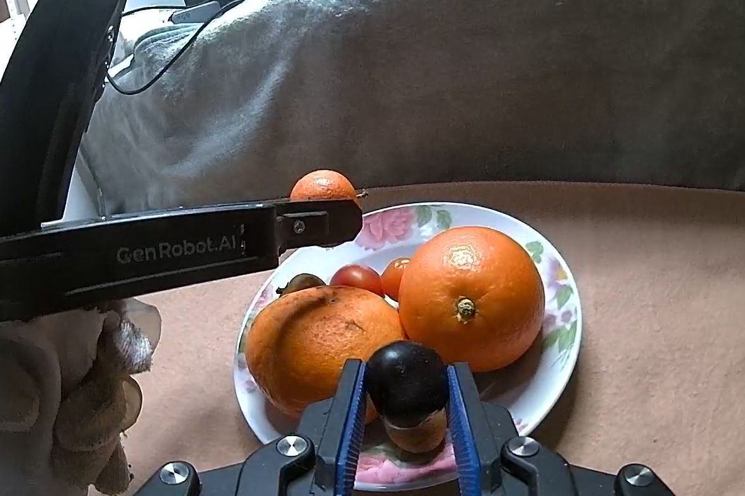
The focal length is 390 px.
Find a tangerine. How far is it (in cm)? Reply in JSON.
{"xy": [470, 287], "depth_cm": 13.7}
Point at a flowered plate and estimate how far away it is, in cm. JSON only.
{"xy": [530, 384], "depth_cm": 15.2}
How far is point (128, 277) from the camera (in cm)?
7.5
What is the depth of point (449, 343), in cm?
14.1
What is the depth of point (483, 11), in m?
0.189
